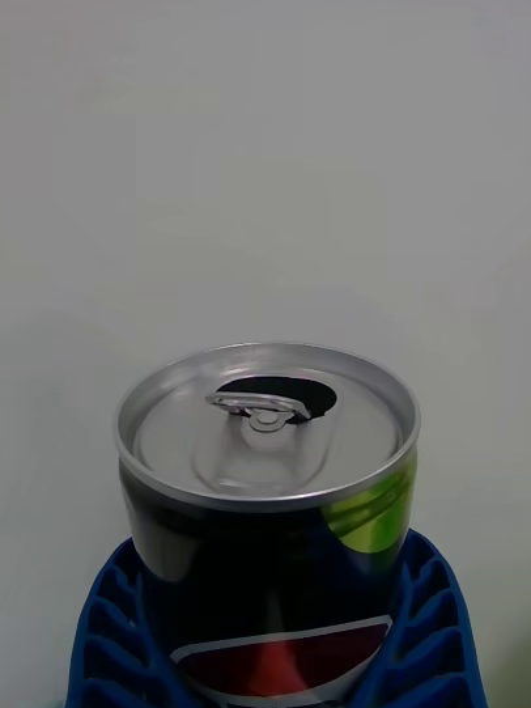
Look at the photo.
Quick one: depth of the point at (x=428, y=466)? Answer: 243 millimeters.
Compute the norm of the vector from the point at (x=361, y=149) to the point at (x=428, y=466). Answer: 148 millimeters.
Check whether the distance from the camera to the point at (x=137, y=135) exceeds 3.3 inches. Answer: Yes.
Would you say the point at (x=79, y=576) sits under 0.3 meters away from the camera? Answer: Yes.
